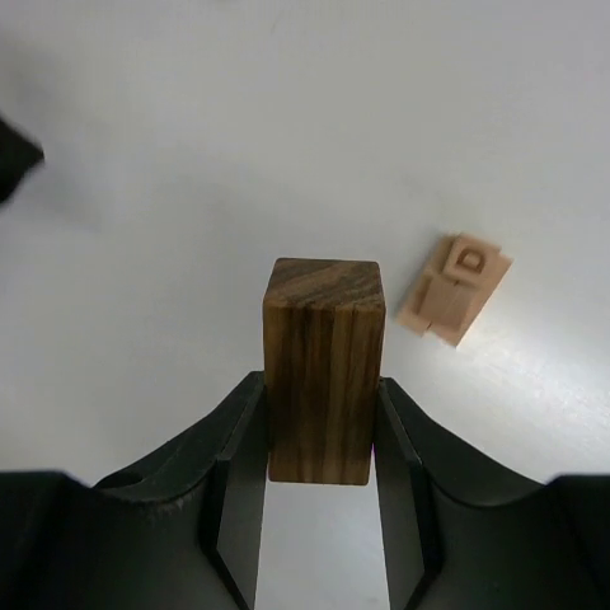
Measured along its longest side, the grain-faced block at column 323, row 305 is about 0.062 m.
